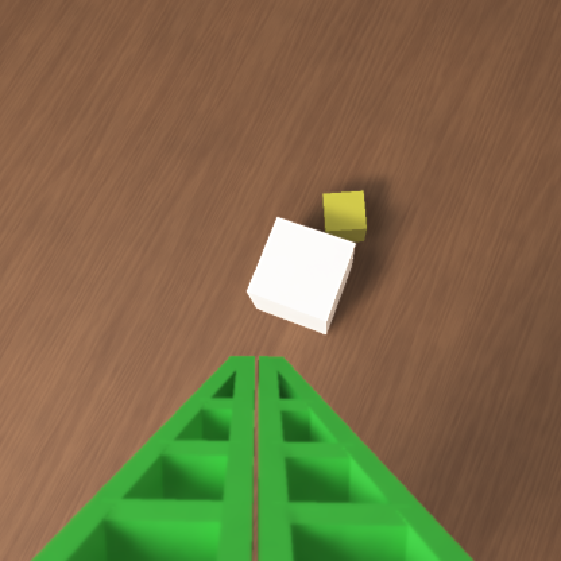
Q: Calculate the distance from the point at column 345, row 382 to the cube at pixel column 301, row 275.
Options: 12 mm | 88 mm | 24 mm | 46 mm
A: 88 mm
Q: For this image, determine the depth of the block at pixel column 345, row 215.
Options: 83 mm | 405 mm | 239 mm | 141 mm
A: 405 mm
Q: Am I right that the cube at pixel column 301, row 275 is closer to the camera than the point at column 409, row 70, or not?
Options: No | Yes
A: Yes
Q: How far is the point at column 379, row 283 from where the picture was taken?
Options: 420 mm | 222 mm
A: 420 mm
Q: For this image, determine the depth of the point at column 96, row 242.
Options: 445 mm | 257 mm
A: 445 mm
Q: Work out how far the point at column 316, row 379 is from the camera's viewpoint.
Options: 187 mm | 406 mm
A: 406 mm
